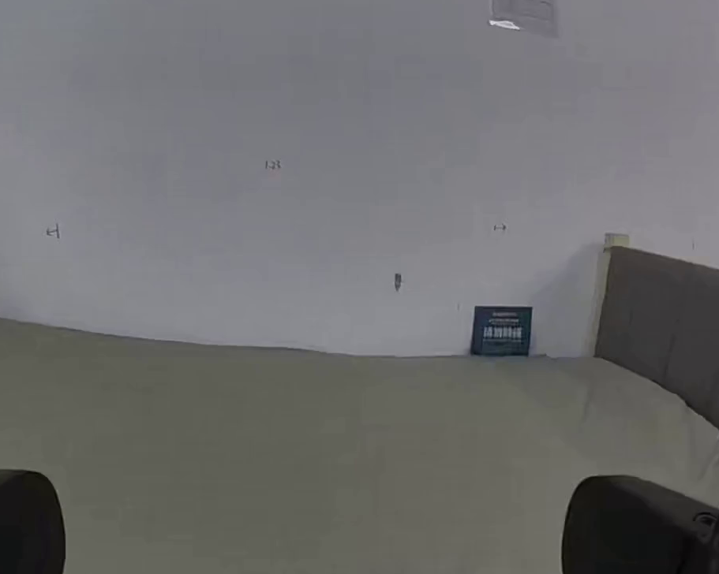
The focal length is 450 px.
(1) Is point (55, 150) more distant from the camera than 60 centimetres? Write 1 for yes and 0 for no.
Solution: 1
